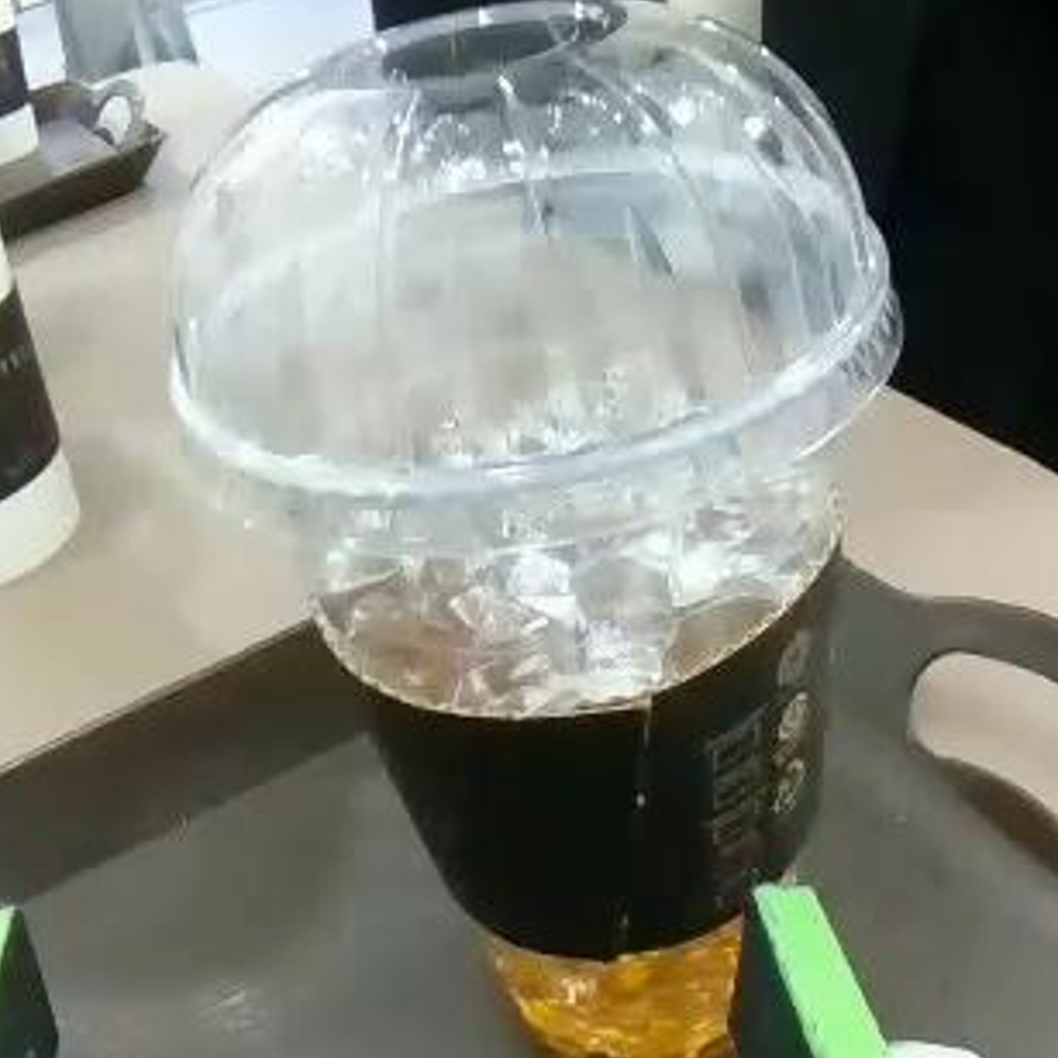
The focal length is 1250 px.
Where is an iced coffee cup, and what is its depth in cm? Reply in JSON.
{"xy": [539, 304], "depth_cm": 12.4}
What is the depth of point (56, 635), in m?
0.369
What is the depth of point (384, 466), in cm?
12.9
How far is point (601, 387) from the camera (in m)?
0.125
